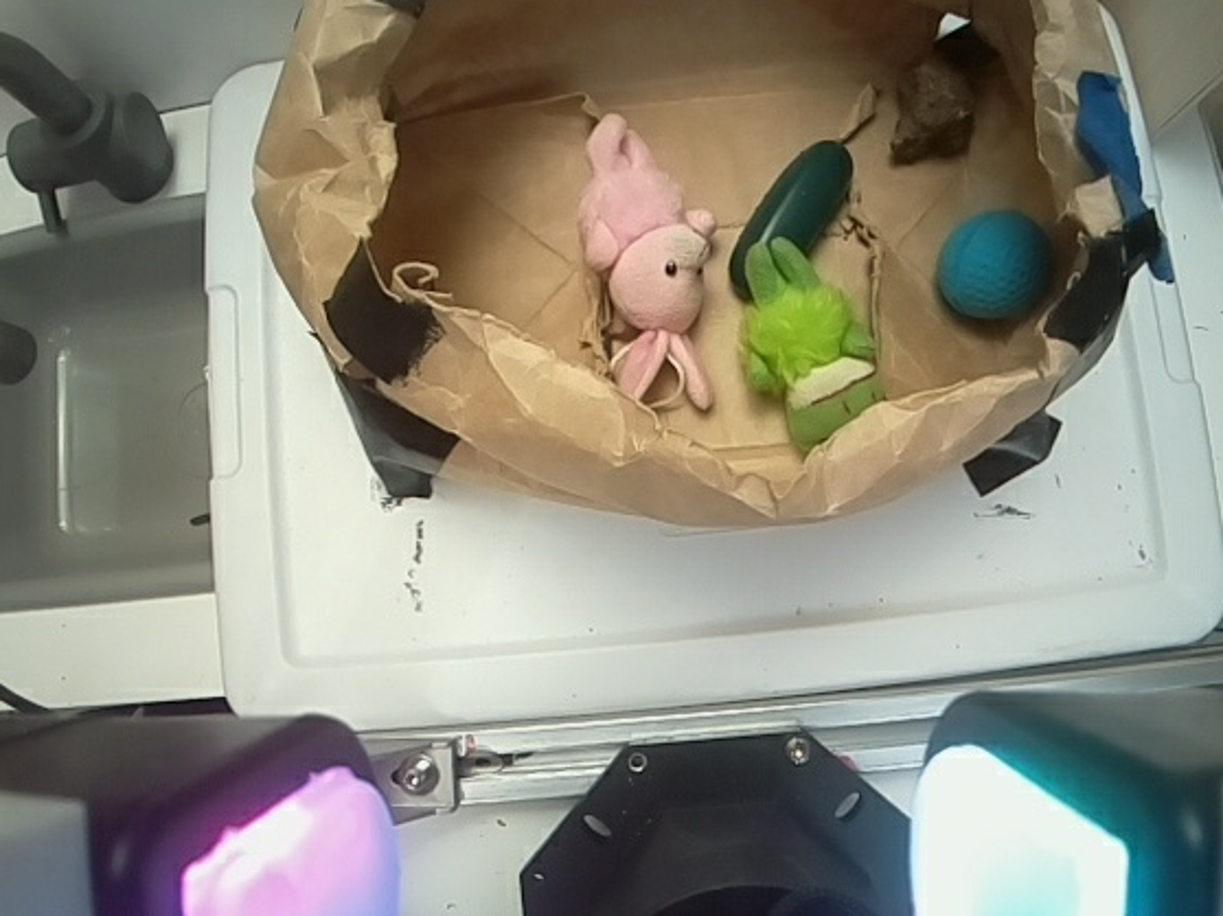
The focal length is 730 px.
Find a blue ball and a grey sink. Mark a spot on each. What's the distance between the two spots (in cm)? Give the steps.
Blue ball: pixel (996, 261), depth: about 25.8 cm
Grey sink: pixel (73, 410), depth: about 36.8 cm
Gap in the image plane: about 43.4 cm
Depth gap = 36.8 - 25.8 = 11.0 cm
Distance = sqrt(gap in the image plane^2 + depth gap^2) = sqrt(43.4^2 + 11.0^2) = 44.8 cm
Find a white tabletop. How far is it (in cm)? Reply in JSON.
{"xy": [687, 608], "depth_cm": 28.7}
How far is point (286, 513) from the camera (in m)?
0.29
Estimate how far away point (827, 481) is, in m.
0.17
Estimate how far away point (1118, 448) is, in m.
0.29
